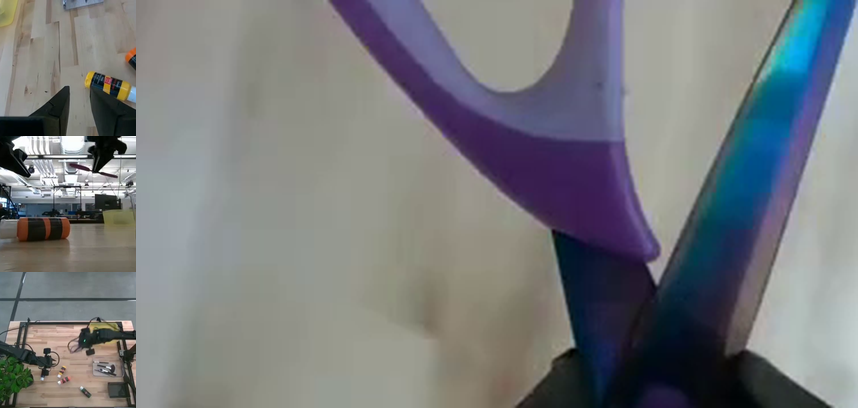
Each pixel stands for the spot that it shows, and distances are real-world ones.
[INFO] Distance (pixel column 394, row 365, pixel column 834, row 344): 21.4 centimeters
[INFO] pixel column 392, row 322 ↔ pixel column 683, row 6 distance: 18.5 centimeters
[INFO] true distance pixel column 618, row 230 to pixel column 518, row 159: 1.5 centimeters
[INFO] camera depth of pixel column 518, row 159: 9.3 centimeters
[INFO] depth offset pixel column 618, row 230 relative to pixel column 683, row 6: -24.2 centimeters
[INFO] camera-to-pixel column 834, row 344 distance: 35.1 centimeters
